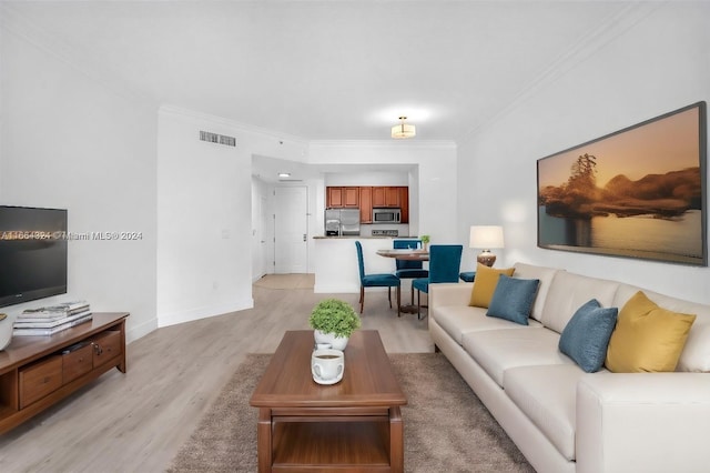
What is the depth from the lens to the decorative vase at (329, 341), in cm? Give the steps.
Opposite edges: (313, 335), (348, 342)
Actual size parallel to the image plane ≈ 20.2 cm
Apparent size = √((348 - 313)² + (342 - 335)²) = 36 px
Focal length ≈ 360 px
Distance = focal length · actual size / apparent size = 360 · 20.2 / 36 = 202.0 cm
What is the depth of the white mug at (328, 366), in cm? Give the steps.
Opposite edges: (328, 348), (328, 385)
Actual size parallel to the image plane ≈ 17.6 cm
Apparent size = 385 - 348 = 37 px
Distance = focal length · actual size / apparent size = 360 · 17.6 / 37 = 171.2 cm
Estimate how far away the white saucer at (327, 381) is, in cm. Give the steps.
Opposite edges: (312, 379), (342, 378)
Actual size parallel to the image plane ≈ 14.5 cm
Apparent size = √((342 - 312)² + (379 - 378)²) = 30 px
Distance = focal length · actual size / apparent size = 360 · 14.5 / 30 = 174.0 cm
